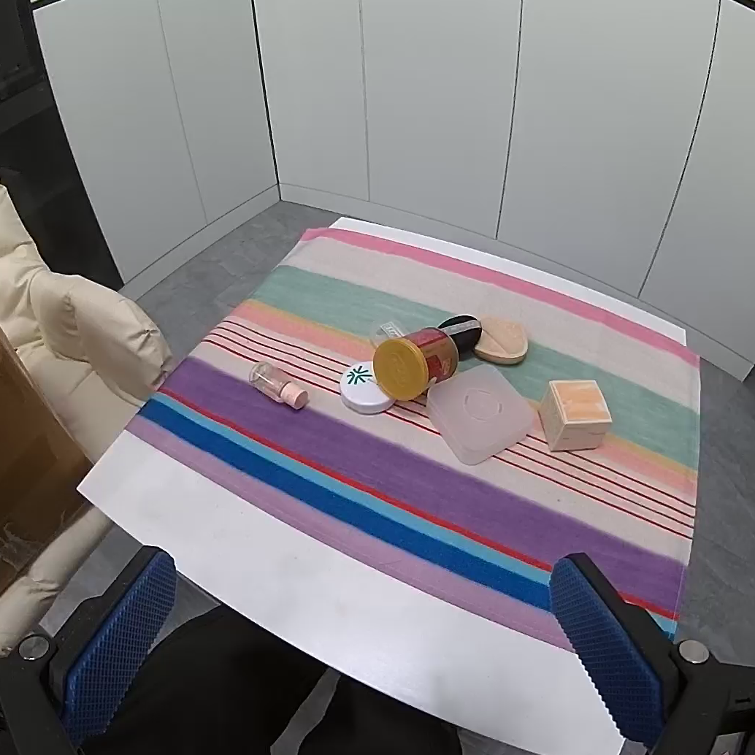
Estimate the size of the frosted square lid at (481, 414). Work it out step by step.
Real size ≈ 8.2 cm
Edges: (455, 375), (505, 448)
Apparent size = sqrt((505 - 455)^2 + (448 - 375)^2) = 88 px
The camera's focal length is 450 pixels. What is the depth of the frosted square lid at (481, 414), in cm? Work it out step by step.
Depth = focal length * real size / apparent size = 450 * 8.2 / 88 = 41.9 cm
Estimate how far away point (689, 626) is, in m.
0.661
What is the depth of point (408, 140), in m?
1.168
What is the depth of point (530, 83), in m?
0.831
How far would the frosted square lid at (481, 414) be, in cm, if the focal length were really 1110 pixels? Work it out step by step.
Depth = focal length * real size / apparent size = 1110 * 8.2 / 88 = 103.4 cm
